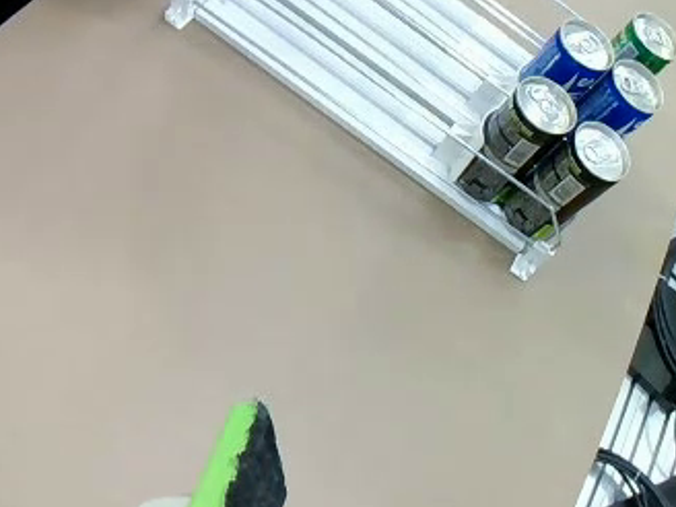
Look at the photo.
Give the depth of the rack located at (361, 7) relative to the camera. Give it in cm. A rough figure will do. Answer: 67 cm
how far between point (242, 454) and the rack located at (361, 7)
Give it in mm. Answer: 606 mm
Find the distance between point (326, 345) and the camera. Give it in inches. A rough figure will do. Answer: 21 in
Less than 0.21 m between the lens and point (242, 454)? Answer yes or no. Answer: yes
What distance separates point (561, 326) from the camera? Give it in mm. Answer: 611 mm
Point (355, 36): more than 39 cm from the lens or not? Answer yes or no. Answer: yes
